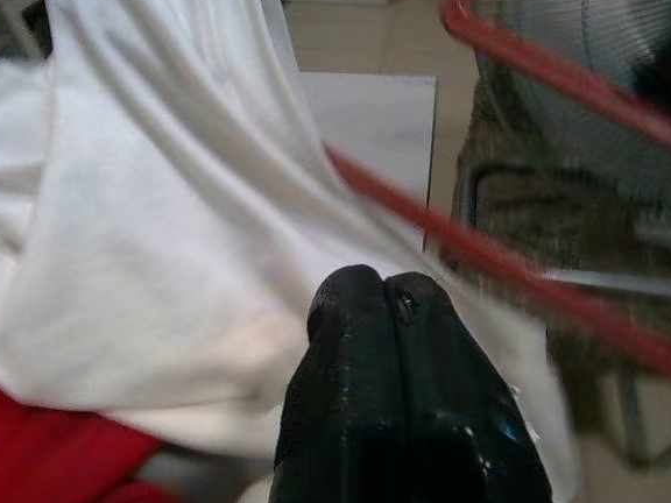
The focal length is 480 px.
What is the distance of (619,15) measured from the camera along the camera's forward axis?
0.404 m

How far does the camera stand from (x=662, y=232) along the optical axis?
611mm

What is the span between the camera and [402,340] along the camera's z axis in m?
0.069

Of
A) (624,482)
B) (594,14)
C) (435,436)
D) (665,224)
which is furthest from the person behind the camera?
(624,482)

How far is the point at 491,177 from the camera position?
0.696 m

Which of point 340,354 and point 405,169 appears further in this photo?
point 405,169

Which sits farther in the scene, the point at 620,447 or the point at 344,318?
the point at 620,447

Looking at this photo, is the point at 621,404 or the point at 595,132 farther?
the point at 621,404

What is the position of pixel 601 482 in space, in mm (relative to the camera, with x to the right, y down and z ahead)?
(459, 399, 796)

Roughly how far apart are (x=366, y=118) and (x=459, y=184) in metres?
0.412

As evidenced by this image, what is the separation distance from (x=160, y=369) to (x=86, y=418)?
3.6 centimetres

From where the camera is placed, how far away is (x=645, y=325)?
0.546m

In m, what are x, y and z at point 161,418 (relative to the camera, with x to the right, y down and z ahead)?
(-0.063, 0.061, 0.170)

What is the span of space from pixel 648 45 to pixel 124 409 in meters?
0.495

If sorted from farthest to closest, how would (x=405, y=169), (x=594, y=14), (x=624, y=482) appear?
(x=624, y=482)
(x=594, y=14)
(x=405, y=169)

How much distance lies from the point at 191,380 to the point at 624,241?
24.51 inches

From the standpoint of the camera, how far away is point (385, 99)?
1.078 feet

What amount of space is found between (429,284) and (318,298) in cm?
2.0

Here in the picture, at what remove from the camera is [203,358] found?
0.556 feet

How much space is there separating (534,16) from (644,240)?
0.361 metres

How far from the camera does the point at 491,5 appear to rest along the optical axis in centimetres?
44.5

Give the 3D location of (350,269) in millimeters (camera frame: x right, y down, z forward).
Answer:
(3, 4, 93)

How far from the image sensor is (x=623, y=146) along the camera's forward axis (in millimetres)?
483
